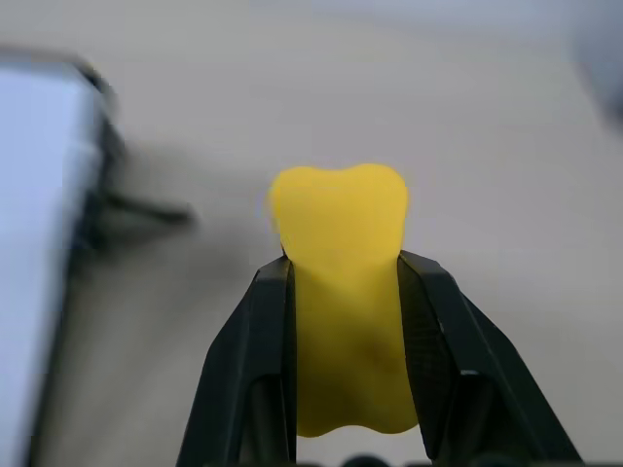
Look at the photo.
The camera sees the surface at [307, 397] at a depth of 3.5 inches.
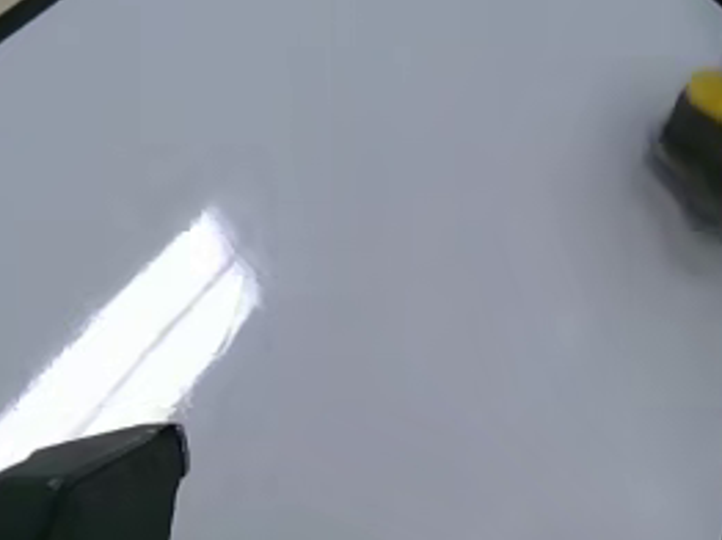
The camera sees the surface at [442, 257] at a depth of 9.9 inches.
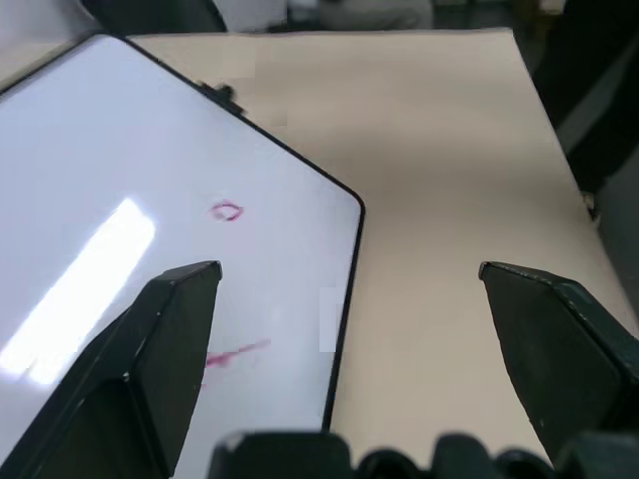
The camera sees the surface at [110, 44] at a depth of 9.6 inches.
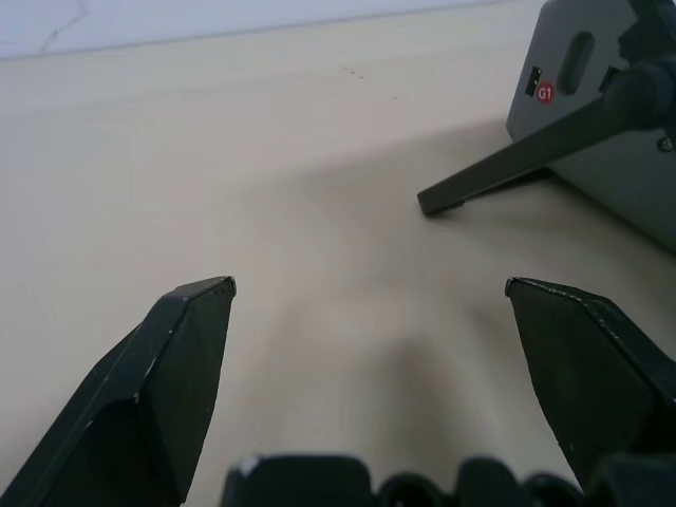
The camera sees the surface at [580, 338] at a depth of 2.9 inches.
